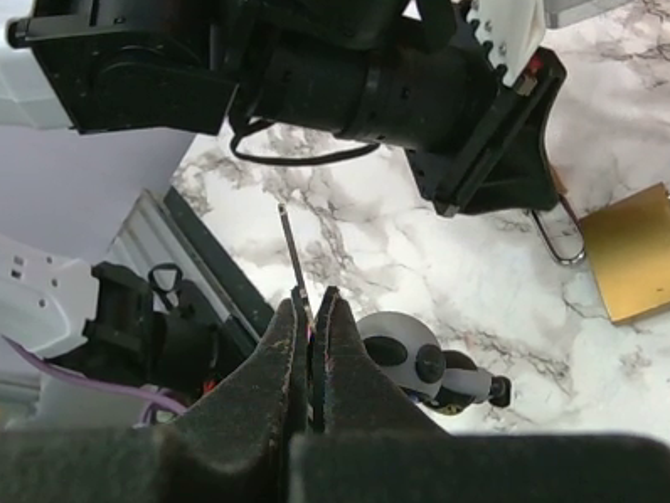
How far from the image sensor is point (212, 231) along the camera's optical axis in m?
0.681

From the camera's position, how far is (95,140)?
0.757 meters

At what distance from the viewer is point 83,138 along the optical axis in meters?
0.749

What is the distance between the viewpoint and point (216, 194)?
70.1cm

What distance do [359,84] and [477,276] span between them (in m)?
0.188

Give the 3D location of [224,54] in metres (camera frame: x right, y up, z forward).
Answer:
(-0.044, 0.079, 0.264)

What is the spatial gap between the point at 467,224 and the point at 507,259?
4.5 centimetres

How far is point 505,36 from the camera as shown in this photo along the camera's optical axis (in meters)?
0.292

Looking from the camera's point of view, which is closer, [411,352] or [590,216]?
[411,352]

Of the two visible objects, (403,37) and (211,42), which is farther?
(403,37)

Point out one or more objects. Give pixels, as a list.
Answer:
- thin key (293,254)

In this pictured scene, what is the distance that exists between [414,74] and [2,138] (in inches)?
22.25

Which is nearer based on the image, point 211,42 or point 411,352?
point 411,352

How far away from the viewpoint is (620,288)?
348 millimetres

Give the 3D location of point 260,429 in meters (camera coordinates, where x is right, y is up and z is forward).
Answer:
(-0.009, -0.021, 0.079)

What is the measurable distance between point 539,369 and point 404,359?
0.783ft

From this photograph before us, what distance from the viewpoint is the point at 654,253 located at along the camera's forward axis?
0.341m

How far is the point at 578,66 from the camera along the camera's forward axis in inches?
16.96
